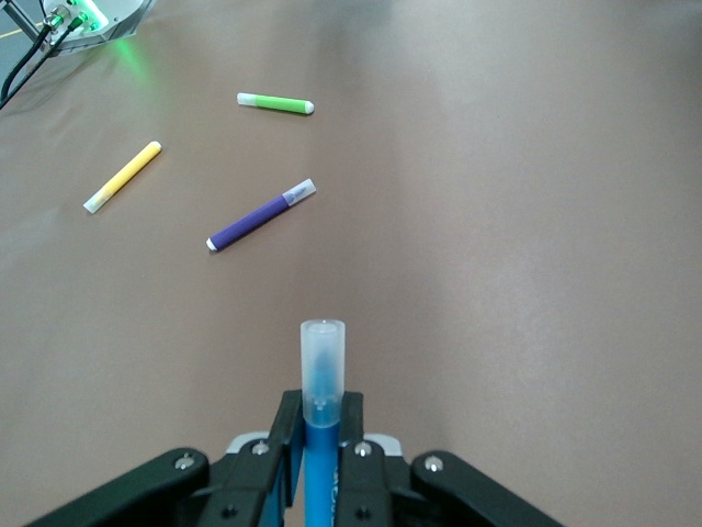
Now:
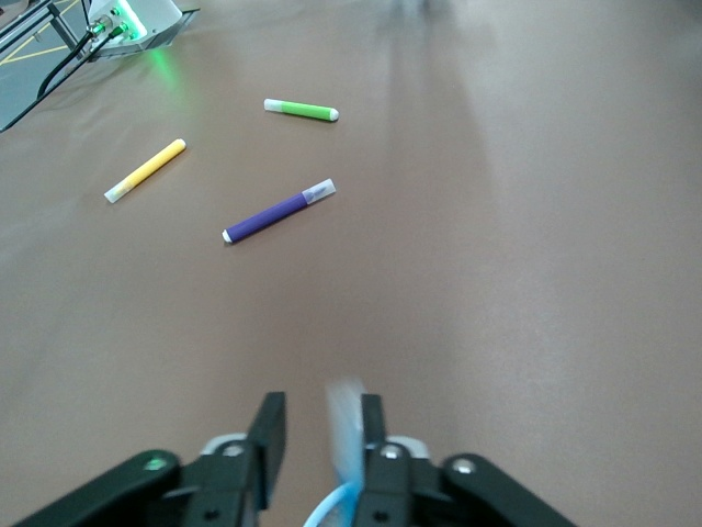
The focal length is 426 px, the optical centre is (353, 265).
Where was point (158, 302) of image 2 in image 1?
[149, 316]
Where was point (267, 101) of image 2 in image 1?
[240, 95]
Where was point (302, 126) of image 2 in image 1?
[277, 121]
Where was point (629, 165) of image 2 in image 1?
[604, 149]
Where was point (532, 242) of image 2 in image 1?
[511, 235]
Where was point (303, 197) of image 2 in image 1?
[284, 199]
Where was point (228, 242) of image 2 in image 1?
[213, 250]
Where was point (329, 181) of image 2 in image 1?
[309, 181]
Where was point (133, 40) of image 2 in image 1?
[94, 30]
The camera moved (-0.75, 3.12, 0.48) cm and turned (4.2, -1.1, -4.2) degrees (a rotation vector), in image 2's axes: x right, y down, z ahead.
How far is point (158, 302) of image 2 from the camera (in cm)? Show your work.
In image 1: (149, 316)
Lens distortion: small
Without the rotation = (149, 316) rotated by (-4.2, 1.1, 4.2) degrees = (153, 332)
Shift in y = 332 - 302 = 30 px
Pixels from centre = 332 - 265 = 67 px
Depth = (focal length · move down - pixels from centre · move ahead) / shift = (426 · 3.12 - 67 · 0.48) / 30 = (1329.12 - 32.16) / 30 = 1296.96 / 30 = 43.2 cm
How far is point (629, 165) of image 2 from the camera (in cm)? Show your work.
In image 1: (604, 149)
Lens distortion: small
Without the rotation = (604, 149) rotated by (-4.2, 1.1, 4.2) degrees = (618, 200)
Shift in y = 200 - 165 = 35 px
Pixels from centre = 200 - 265 = -65 px
Depth = (focal length · move down - pixels from centre · move ahead) / shift = (426 · 3.12 - (-65) · 0.48) / 35 = (1329.12 - (-31.2)) / 35 = 1360.32 / 35 = 38.9 cm
